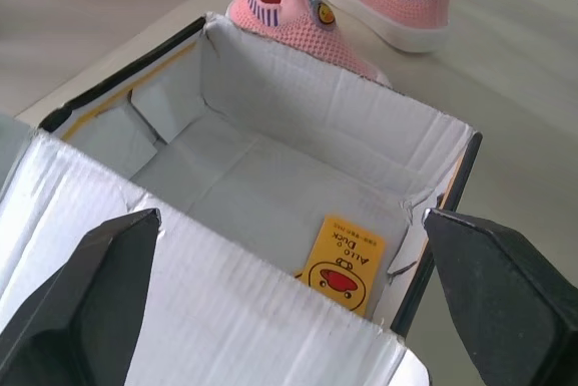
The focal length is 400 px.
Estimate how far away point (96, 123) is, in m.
0.205
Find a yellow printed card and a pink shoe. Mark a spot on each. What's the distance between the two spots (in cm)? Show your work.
Yellow printed card: pixel (346, 255), depth ≈ 22.3 cm
Pink shoe: pixel (404, 7), depth ≈ 34.1 cm
Offset across the image ≈ 21.5 cm
Depth offset = 34.1 - 22.3 = 11.8 cm
Distance = sqrt(offset across the image^2 + depth offset^2) = sqrt(21.5^2 + 11.8^2) = 24.5 cm
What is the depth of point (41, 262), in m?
0.153
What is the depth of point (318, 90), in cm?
23.1
